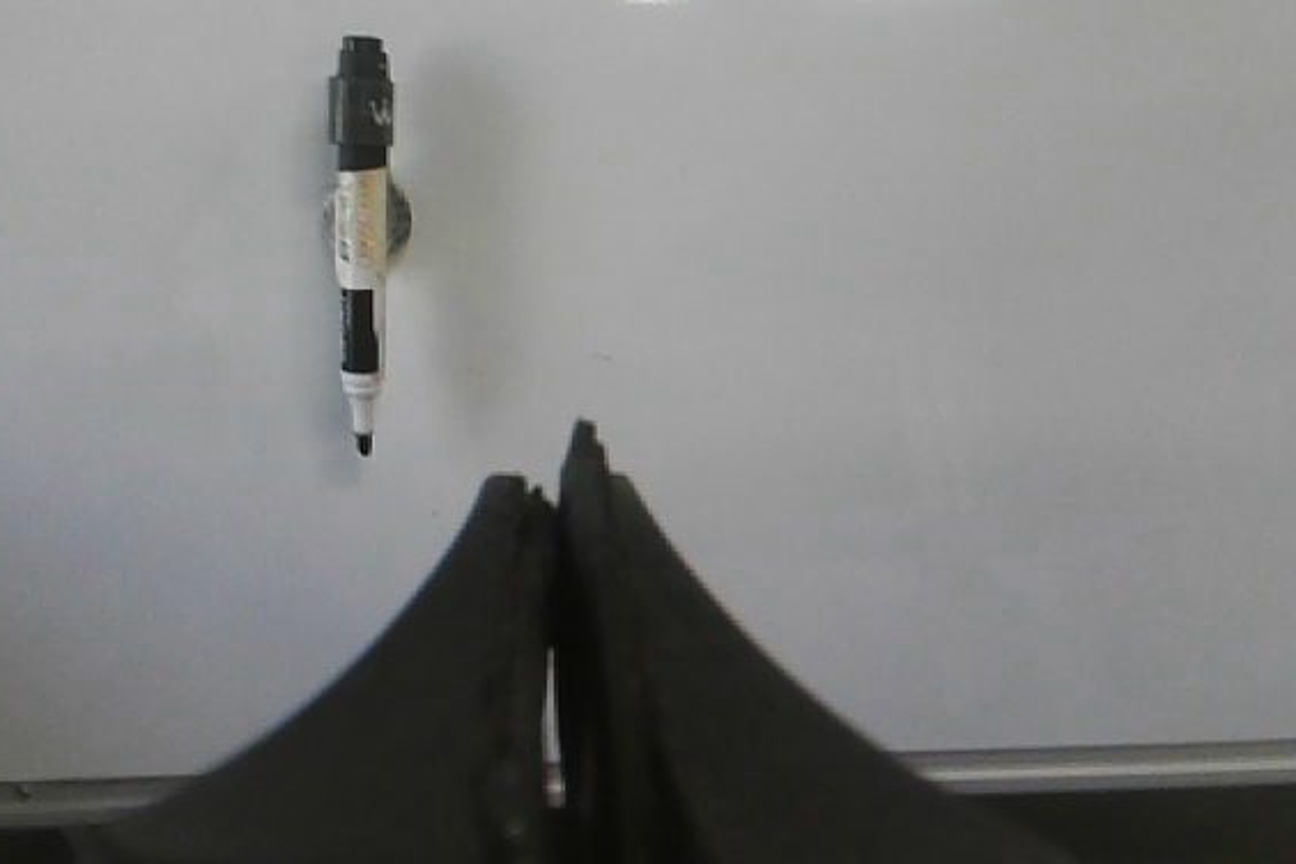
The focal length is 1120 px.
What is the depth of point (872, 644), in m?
0.420
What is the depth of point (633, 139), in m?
0.388
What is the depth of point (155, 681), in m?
0.423
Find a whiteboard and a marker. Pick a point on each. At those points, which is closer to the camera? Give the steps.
Whiteboard: at (906, 279), depth ≈ 39.7 cm
Marker: at (359, 86), depth ≈ 35.7 cm
Depths: 35.7 < 39.7
Answer: marker
